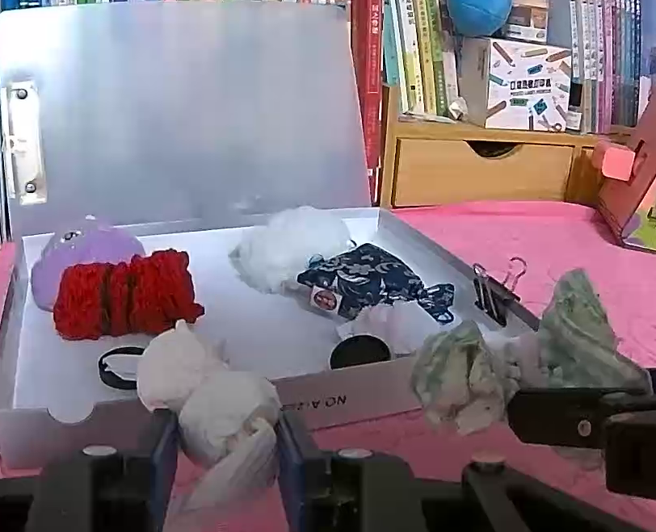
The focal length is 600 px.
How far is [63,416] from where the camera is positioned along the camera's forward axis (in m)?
0.24

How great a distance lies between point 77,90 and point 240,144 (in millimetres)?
148

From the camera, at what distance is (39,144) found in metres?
0.43

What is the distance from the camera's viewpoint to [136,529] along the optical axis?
98 millimetres

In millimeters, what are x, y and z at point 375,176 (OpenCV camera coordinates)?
(48, -88, 596)

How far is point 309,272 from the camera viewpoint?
0.40m

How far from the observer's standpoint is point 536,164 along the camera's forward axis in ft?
2.15

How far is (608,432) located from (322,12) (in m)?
0.50

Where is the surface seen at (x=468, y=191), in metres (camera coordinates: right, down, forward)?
(0.152, -0.079, 0.633)

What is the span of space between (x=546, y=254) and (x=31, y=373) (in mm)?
454

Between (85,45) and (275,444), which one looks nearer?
(275,444)

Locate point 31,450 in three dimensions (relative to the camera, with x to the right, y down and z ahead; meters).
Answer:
(-0.130, 0.083, 0.237)

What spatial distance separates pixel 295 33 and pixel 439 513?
20.02 inches

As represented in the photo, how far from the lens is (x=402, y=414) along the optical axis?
0.31 meters

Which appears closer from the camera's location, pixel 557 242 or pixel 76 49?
pixel 76 49

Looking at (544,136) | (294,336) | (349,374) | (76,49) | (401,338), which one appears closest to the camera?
(349,374)

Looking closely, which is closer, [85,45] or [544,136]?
[85,45]

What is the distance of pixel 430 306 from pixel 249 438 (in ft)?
0.81

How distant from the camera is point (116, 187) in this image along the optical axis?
1.529ft

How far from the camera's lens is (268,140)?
52.8cm

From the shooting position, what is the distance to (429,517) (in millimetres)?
96

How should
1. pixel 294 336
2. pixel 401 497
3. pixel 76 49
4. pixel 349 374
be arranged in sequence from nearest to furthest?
pixel 401 497 < pixel 349 374 < pixel 294 336 < pixel 76 49

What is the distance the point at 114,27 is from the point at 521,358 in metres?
0.41
